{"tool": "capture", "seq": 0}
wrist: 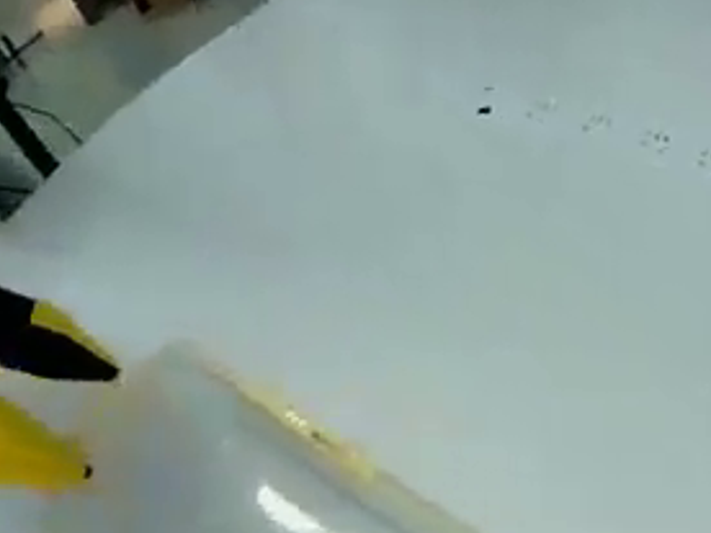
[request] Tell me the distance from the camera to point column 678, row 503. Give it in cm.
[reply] 17.5 cm
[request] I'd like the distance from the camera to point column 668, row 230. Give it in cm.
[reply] 27.2 cm
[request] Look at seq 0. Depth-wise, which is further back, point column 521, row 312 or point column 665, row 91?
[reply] point column 665, row 91
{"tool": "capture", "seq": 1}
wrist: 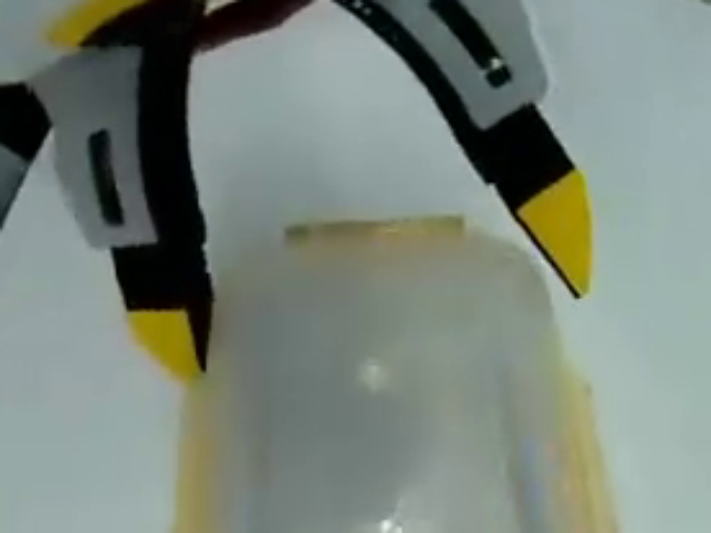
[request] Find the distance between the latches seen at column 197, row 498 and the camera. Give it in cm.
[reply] 20.0 cm
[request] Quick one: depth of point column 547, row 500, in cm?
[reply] 18.8 cm
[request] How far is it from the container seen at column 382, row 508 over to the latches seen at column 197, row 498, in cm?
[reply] 7.7 cm
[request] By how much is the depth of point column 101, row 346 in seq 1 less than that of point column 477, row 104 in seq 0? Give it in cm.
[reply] 14.6 cm
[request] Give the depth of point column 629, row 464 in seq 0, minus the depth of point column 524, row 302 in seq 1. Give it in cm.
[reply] -5.6 cm
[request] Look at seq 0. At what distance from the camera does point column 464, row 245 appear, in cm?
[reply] 30.3 cm
